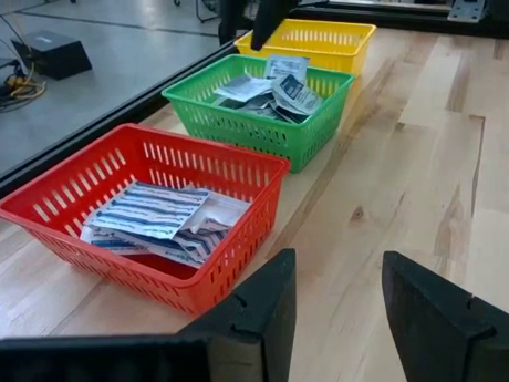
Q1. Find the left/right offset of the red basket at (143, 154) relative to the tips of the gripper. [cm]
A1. About 14.8 centimeters to the left, I think.

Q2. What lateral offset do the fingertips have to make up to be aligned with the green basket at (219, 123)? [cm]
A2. Best guess: 9.4 centimeters to the left.

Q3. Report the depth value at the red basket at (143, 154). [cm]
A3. Roughly 29.4 centimeters.

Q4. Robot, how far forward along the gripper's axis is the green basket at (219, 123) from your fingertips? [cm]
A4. Looks like 23.9 centimeters.

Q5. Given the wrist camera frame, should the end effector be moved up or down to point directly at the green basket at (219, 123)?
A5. It has to go up to point at the green basket at (219, 123).

